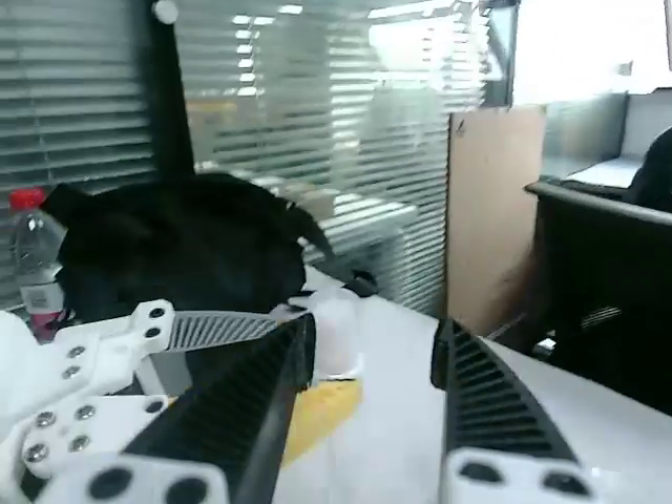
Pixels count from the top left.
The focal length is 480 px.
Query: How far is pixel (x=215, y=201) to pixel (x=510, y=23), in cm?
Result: 110.4 cm
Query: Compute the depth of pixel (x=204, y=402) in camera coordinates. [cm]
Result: 10.5 cm
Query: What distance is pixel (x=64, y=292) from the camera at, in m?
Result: 0.507 m
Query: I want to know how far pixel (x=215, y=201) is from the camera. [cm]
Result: 67.9 cm
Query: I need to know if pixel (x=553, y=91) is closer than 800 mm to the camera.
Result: no
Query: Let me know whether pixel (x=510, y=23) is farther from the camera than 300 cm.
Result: no
